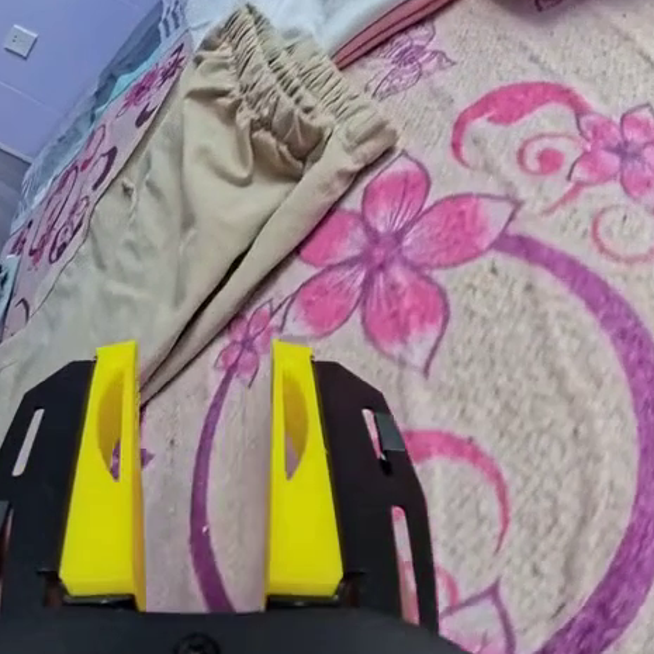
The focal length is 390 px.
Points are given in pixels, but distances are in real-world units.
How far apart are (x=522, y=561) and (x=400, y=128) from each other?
0.801 ft

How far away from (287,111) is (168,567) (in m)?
0.315

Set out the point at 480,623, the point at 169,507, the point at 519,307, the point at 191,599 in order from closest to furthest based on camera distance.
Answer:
the point at 480,623 < the point at 519,307 < the point at 191,599 < the point at 169,507

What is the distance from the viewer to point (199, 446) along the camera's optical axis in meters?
0.243

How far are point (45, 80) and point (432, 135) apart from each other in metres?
1.561

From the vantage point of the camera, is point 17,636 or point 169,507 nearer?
point 17,636

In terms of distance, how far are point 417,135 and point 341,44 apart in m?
0.122

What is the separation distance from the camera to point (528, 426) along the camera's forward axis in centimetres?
15.2

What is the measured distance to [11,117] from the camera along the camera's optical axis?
44.06 inches

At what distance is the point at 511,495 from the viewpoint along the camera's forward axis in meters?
0.145

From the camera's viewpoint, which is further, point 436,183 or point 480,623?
point 436,183

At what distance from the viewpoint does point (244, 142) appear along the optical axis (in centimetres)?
26.7

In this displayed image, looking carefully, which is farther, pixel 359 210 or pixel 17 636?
pixel 359 210

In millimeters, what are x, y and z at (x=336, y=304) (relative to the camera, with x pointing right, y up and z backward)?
(6, 12, -224)

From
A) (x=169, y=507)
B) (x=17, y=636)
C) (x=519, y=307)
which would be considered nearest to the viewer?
(x=17, y=636)

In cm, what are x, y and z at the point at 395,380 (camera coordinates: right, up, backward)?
(3.3, -2.5, -19.0)

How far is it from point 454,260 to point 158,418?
0.770 feet

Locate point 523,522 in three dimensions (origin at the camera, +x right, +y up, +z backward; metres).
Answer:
(0.081, -0.072, -0.138)

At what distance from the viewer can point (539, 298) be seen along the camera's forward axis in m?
0.167

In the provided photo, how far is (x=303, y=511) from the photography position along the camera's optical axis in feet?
0.235

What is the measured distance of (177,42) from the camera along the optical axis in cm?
63.7

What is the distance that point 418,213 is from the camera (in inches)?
8.51

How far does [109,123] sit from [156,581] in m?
0.829
